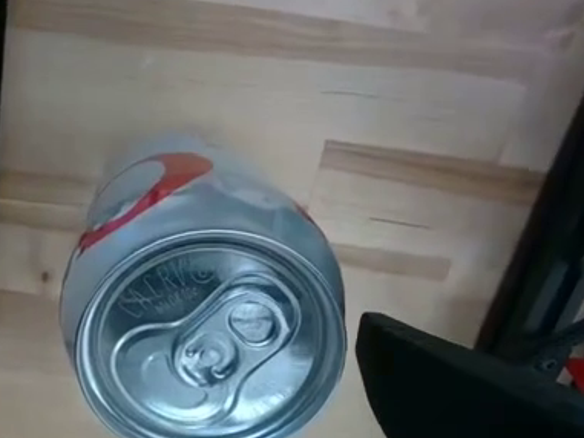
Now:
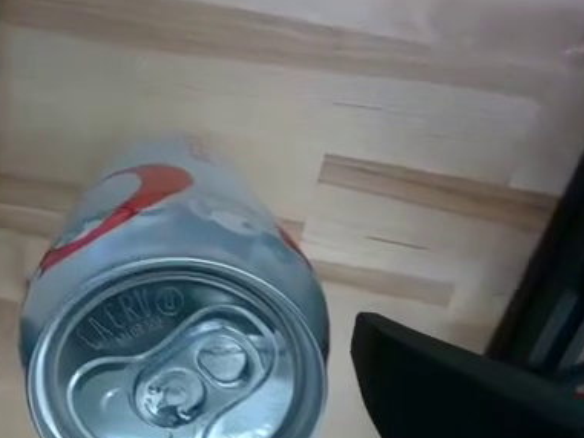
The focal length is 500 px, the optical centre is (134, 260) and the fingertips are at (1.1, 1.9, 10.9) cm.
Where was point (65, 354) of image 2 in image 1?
[108, 324]
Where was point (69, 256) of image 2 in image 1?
[109, 234]
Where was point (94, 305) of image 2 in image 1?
[134, 277]
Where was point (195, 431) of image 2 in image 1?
[228, 389]
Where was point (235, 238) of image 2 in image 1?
[258, 211]
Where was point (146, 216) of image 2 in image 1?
[177, 196]
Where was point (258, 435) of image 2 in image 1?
[284, 391]
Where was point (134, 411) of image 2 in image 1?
[172, 372]
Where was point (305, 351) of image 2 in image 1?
[326, 312]
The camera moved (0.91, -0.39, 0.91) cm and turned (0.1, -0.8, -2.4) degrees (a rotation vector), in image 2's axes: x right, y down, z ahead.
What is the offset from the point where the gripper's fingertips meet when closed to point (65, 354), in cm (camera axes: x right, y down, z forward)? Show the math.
Match in image 1: (108, 324)
Lens distortion: small
Without the rotation = (108, 324) rotated by (-0.1, 0.8, 2.4) degrees = (112, 324)
Disparity in x = 112 - 65 = 47 px
Pixels from centre = 112 - 134 = -22 px
Depth = (focal length × move right - pixels from centre × move ahead) / disparity = (500 × 0.91 - (-22) × 0.91) / 47 = (455 - (-20.02)) / 47 = 475.02 / 47 = 10.1 cm
Right of the camera = (x - centre x) × depth / focal length = (65 - 134) × 10.1 / 500 = -1.4 cm
Down from the camera = (y - centre y) × depth / focal length = (354 - 260) × 10.1 / 500 = 1.9 cm
Offset = (right, down, depth) - fingertips = (-1.4, 1.9, 10.1) - (1.1, 1.9, 10.9) = (-2.5, 0.0, -0.8) cm
Between the fingers? maybe
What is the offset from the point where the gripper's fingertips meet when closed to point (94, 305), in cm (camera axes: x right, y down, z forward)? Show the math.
Match in image 1: (134, 277)
Lens distortion: small
Without the rotation = (134, 277) rotated by (-0.1, 0.8, 2.4) degrees = (140, 278)
Disparity in x = 140 - 94 = 46 px
Pixels from centre = 140 - 134 = 6 px
Depth = (focal length × move right - pixels from centre × move ahead) / disparity = (500 × 0.91 - 6 × 0.91) / 46 = (455 - 5.46) / 46 = 449.54 / 46 = 9.8 cm
Right of the camera = (x - centre x) × depth / focal length = (94 - 134) × 9.8 / 500 = -0.8 cm
Down from the camera = (y - centre y) × depth / focal length = (305 - 260) × 9.8 / 500 = 0.9 cm
Offset = (right, down, depth) - fingertips = (-0.8, 0.9, 9.8) - (1.1, 1.9, 10.9) = (-1.9, -1.0, -1.1) cm
Between the fingers? maybe
